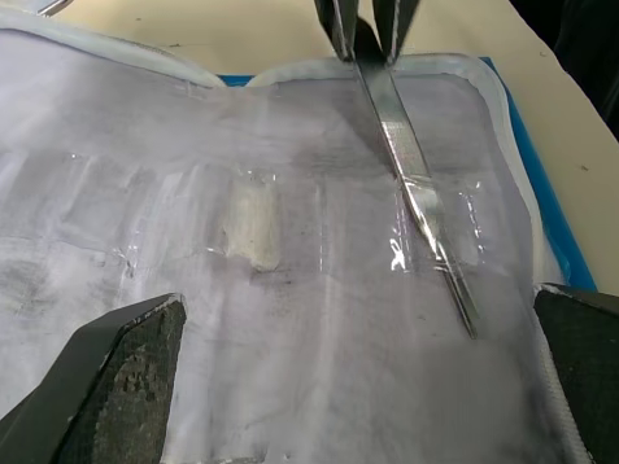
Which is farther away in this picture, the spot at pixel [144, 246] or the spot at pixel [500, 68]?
the spot at pixel [500, 68]
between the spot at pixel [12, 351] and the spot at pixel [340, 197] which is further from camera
the spot at pixel [340, 197]
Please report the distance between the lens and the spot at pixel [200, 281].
10.9 cm
